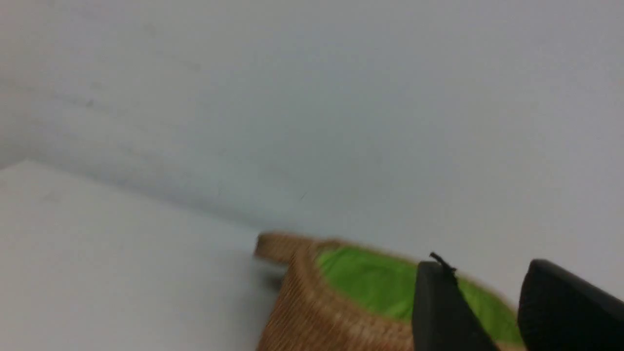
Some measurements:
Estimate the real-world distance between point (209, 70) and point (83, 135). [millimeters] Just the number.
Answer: 222
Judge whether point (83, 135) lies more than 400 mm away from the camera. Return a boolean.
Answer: True
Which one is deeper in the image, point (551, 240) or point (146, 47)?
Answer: point (551, 240)
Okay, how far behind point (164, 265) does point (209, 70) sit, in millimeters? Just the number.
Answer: 112
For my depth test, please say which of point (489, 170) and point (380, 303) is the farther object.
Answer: point (489, 170)
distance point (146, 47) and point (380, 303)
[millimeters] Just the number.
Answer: 475
